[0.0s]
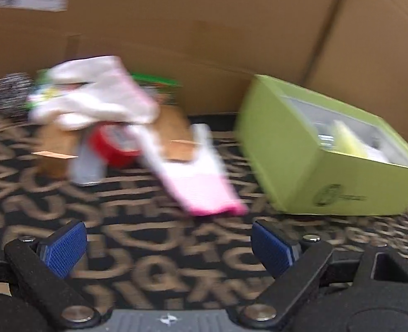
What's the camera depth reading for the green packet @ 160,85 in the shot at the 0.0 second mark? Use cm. 36.4cm
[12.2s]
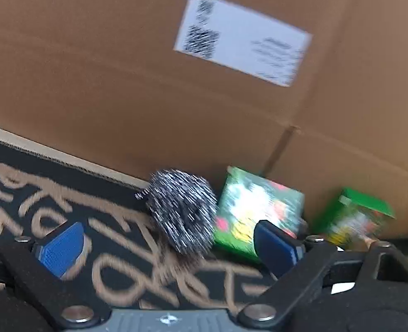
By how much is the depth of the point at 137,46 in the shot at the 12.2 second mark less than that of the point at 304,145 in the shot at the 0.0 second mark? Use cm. 10.7cm
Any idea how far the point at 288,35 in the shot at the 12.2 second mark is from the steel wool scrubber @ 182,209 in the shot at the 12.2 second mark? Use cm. 13.1cm
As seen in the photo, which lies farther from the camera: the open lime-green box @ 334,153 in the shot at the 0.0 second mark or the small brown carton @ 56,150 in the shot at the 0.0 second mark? The open lime-green box
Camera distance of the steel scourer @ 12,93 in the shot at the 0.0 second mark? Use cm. 27.1cm
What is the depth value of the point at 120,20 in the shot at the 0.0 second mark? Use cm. 31.5cm
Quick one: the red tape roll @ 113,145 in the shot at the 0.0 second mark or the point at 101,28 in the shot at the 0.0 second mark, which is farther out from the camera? The point at 101,28 in the shot at the 0.0 second mark
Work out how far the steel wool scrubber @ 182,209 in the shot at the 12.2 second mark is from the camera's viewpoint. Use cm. 19.7cm
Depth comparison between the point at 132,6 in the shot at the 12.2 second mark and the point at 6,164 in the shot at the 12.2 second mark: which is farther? The point at 6,164 in the shot at the 12.2 second mark
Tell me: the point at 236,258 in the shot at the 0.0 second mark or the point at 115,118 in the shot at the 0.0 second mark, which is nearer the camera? The point at 236,258 in the shot at the 0.0 second mark
